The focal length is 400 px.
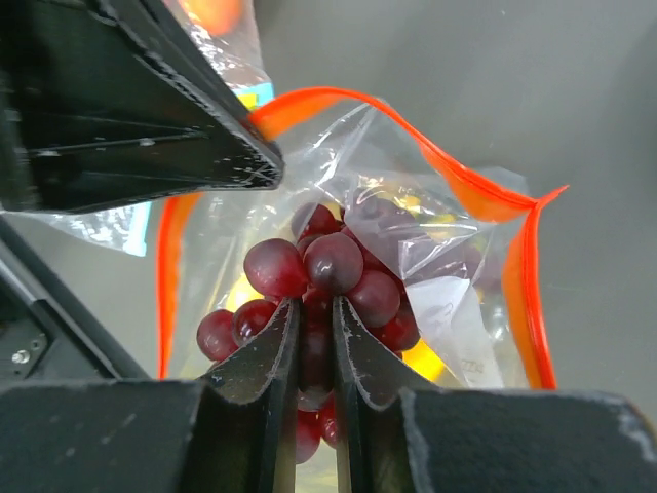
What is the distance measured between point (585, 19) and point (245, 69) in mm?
243

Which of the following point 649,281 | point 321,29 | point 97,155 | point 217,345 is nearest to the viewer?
point 97,155

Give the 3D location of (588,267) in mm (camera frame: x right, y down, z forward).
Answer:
(185, 13, 283)

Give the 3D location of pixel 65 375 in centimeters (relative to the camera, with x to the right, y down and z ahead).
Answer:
(-27.3, 13.0, 41.2)

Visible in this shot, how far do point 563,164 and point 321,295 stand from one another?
242mm

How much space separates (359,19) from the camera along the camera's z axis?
1.073ft

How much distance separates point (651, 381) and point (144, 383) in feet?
1.14

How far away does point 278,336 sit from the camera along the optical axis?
10.2cm

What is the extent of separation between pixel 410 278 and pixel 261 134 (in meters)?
0.07

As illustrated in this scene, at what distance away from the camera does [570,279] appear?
28.7cm

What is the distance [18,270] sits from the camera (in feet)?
1.42

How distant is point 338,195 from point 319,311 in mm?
50

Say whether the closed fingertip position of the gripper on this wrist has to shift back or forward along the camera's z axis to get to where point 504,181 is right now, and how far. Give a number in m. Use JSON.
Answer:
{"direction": "forward", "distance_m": 0.149}

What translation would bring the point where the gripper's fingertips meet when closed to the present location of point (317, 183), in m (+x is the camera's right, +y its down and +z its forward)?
(-0.001, -0.047, 0.015)

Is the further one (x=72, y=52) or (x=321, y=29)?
(x=321, y=29)

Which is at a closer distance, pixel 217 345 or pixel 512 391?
pixel 512 391

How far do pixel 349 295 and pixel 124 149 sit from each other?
0.273 ft

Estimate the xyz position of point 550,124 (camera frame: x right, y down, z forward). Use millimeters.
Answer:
(161, -91, 289)

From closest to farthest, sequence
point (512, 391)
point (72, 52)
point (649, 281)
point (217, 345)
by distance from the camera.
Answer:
point (512, 391) < point (72, 52) < point (217, 345) < point (649, 281)

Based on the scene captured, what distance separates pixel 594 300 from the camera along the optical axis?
0.28 meters

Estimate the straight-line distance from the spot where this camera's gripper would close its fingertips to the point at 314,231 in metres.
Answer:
0.03

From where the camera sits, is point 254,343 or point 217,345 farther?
point 217,345

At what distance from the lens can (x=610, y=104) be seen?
10.97 inches

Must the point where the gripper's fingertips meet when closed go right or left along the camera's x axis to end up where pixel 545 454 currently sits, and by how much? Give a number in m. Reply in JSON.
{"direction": "right", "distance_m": 0.020}

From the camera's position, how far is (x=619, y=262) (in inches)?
10.94

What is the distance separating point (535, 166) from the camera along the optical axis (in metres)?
0.29

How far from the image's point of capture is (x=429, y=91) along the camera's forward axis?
31.2 centimetres
